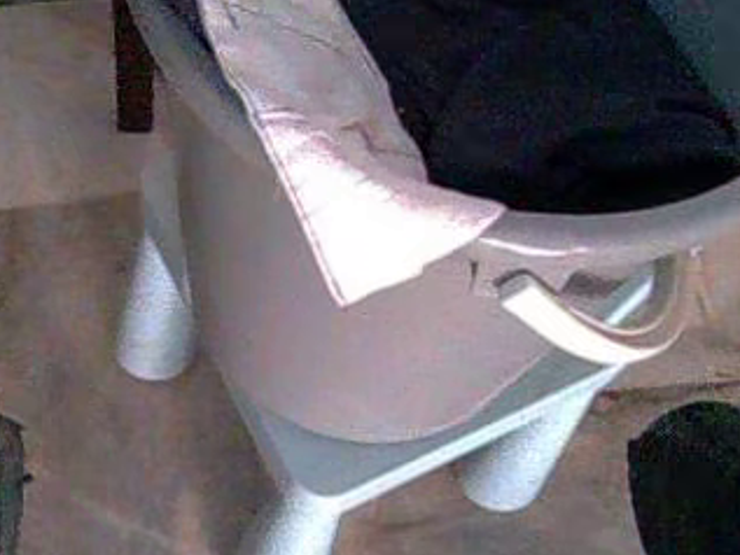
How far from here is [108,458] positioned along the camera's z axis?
33.30 inches

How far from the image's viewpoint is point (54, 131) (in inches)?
40.03

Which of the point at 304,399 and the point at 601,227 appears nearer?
the point at 601,227

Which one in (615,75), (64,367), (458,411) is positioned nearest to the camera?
(615,75)

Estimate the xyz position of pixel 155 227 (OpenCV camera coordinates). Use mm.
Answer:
(-158, -37, 695)

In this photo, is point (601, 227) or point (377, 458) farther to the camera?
point (377, 458)

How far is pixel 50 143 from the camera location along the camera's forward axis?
39.71 inches

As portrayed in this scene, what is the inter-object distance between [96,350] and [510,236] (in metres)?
0.656

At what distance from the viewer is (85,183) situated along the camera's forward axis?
0.991 meters

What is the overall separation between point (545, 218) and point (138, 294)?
535mm

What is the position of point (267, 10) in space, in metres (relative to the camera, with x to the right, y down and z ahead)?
(-0.039, -0.099, 0.363)

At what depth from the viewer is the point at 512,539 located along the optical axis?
88.1 centimetres

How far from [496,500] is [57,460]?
0.403m

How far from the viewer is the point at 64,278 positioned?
0.931 metres

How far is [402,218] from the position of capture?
312mm

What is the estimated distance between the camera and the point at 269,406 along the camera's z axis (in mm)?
582

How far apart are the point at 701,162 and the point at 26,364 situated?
666 mm

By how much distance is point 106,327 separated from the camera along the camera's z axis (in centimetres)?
91.3

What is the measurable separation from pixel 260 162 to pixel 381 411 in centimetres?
25.5

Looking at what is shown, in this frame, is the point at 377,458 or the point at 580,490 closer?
the point at 377,458

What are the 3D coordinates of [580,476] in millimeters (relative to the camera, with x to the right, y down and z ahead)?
(199, 192, 926)

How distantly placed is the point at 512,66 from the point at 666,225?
0.143 metres

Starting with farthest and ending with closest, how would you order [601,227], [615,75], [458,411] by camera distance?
1. [458,411]
2. [615,75]
3. [601,227]
